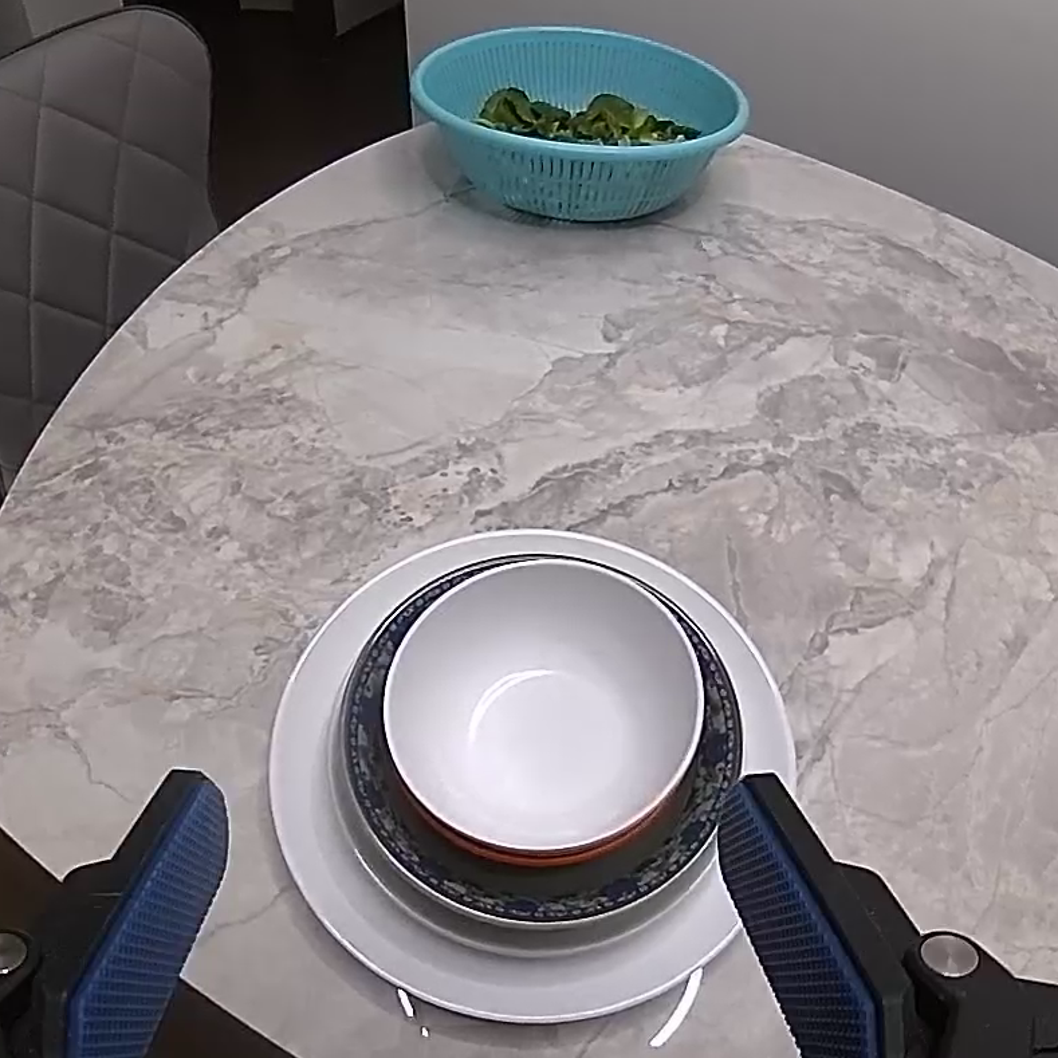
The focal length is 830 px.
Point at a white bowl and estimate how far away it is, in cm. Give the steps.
Location: (545, 706)
Opposite edges: (436, 598), (651, 812)
Span in pixels = sqrt((651 - 436)^2 + (812 - 598)^2) = 303 px
Physical span: about 11.0 cm
Distance = focal length * physical span / span in pixels = 830 * 11.0 / 303 = 30.1 cm
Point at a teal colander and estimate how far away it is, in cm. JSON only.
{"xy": [578, 122], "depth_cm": 62.6}
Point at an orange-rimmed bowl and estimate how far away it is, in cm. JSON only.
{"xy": [538, 853], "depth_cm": 25.6}
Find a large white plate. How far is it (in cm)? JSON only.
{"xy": [323, 853], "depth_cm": 31.3}
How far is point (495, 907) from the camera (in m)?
0.268
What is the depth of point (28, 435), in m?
0.703
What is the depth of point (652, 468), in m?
0.448
